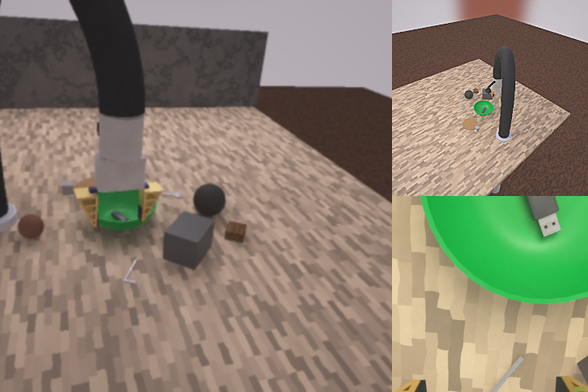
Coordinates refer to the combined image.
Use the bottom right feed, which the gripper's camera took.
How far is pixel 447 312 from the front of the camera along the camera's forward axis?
0.636 ft

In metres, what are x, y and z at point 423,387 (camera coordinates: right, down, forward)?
(-0.033, 0.047, 0.125)

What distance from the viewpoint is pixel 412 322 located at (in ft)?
0.648

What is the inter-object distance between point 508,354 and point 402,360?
0.089m

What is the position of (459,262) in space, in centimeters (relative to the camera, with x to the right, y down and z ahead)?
(-1.7, -1.7, 13.9)

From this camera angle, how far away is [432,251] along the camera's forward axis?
179 mm

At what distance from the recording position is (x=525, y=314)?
192 mm

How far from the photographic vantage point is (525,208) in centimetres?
16.4

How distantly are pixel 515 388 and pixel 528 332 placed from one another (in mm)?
54

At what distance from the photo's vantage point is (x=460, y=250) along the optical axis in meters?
0.147

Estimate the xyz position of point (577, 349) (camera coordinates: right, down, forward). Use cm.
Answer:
(7.0, 4.4, 20.0)

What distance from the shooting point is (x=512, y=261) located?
0.540 feet

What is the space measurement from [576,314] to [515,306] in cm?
4.7

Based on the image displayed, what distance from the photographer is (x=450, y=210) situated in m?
0.149

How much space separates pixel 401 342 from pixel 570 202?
0.542ft

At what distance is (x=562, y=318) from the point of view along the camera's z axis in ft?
0.630
